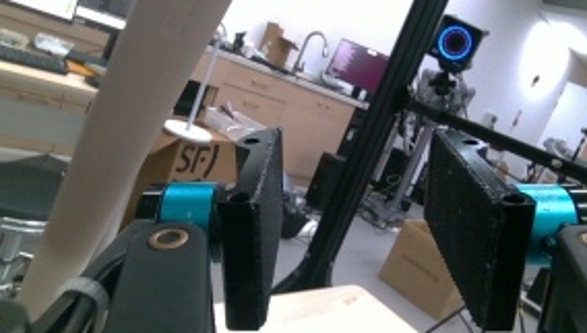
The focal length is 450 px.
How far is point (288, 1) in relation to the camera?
3413 millimetres

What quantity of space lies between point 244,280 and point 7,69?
59.43 inches

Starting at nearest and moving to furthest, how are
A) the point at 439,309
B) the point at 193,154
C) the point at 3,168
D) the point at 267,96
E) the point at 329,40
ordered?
the point at 3,168 < the point at 193,154 < the point at 439,309 < the point at 267,96 < the point at 329,40

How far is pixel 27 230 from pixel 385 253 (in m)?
2.379

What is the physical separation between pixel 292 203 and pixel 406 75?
4.437 ft

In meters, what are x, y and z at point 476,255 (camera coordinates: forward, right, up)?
(0.083, 0.034, -0.017)

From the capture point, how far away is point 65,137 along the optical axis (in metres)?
1.873

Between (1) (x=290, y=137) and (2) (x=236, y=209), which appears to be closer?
(2) (x=236, y=209)

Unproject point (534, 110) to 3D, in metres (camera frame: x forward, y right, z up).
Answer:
(5.700, 3.164, 0.733)

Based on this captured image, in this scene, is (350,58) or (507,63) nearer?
(350,58)

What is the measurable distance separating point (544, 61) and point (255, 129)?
517.1 cm

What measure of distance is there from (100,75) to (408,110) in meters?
1.103

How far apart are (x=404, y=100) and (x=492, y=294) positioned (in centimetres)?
143.1

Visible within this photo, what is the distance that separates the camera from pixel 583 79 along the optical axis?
540.4 cm

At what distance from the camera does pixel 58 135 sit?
1854mm

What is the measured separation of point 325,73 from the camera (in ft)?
12.429

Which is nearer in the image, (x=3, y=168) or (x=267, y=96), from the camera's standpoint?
(x=3, y=168)

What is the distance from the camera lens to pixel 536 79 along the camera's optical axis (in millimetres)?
5728

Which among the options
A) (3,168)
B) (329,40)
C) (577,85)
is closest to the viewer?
(3,168)

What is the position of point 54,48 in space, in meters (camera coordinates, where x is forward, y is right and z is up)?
(1.719, -0.903, 0.448)

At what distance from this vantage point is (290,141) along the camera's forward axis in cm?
342.8

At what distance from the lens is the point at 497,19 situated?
500.6 cm

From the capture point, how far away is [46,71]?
1.462 m
